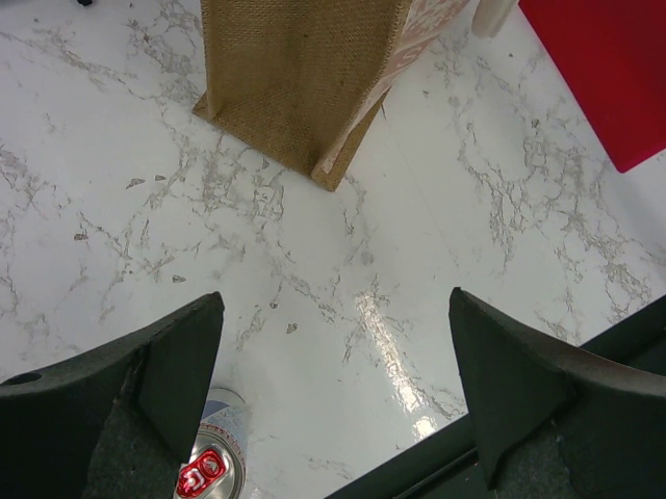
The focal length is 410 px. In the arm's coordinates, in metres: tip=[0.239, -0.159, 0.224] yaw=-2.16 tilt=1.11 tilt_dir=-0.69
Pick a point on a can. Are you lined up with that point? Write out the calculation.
Can: pixel (213, 473)
Going straight down, the gripper lands at: (291, 325)
Gap right in the picture ≈ -0.048 m
Gap up in the picture ≈ -0.080 m
Picture right, in the arm's axes = (cos(yaw), sin(yaw)) = (cos(-2.16), sin(-2.16)) = (-0.556, -0.831)
Picture up, in the arm's axes = (-sin(yaw), cos(yaw)) = (0.831, -0.556)
Move = gap right * picture right + gap up * picture up = -0.048 * (-0.556, -0.831) + (-0.080) * (0.831, -0.556) = (-0.040, 0.084) m
Target = tip + move = (0.239, -0.159) + (-0.040, 0.084) = (0.199, -0.075) m
Length of the move = sqrt((-0.040)^2 + 0.084^2) = 0.093 m
Lined up (within 0.02 m)? 0.093 >= 0.02, so no
